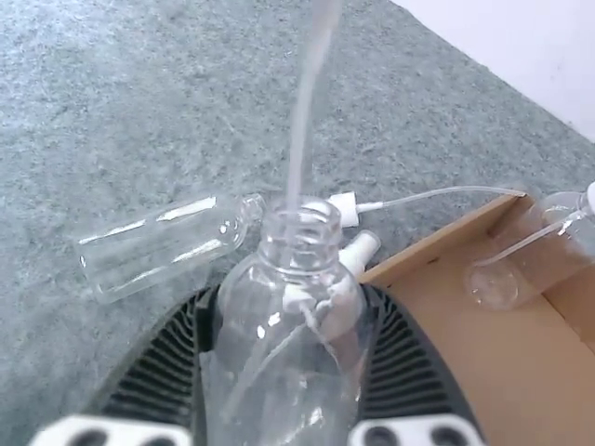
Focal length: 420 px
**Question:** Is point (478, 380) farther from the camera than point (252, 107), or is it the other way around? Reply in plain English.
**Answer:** Seen from the camera, of point (478, 380) and point (252, 107) the further one is point (252, 107).

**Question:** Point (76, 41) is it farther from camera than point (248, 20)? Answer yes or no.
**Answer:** no

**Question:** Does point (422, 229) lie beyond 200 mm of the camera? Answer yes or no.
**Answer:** yes

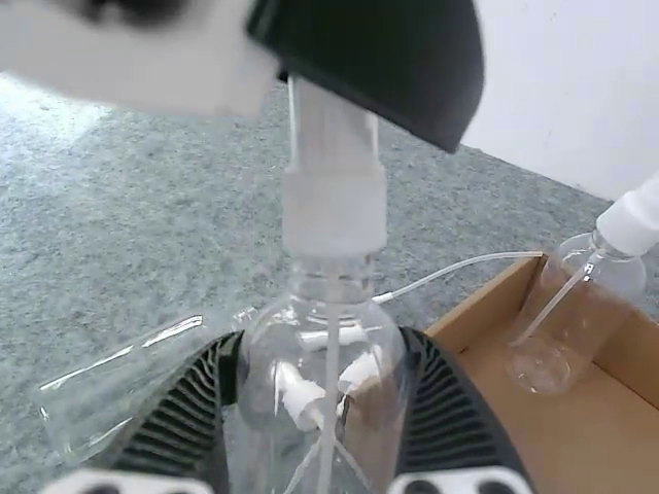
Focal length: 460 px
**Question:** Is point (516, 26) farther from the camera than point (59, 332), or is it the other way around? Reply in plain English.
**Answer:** Seen from the camera, of point (516, 26) and point (59, 332) the further one is point (516, 26).

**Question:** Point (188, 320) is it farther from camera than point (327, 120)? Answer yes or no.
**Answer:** yes

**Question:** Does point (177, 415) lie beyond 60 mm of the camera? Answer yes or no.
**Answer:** yes

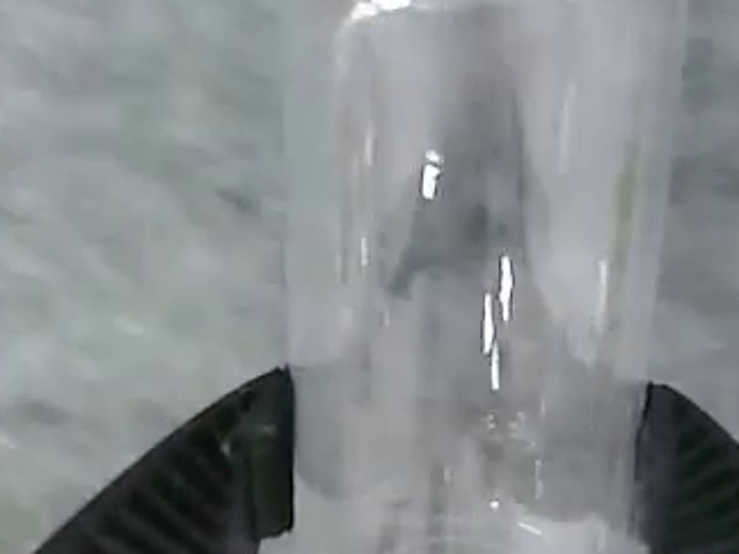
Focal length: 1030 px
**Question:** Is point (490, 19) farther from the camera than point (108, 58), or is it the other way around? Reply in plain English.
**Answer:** Seen from the camera, of point (490, 19) and point (108, 58) the further one is point (108, 58).

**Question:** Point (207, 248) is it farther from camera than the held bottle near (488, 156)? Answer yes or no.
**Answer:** yes

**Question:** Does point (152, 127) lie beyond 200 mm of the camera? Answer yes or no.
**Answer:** no

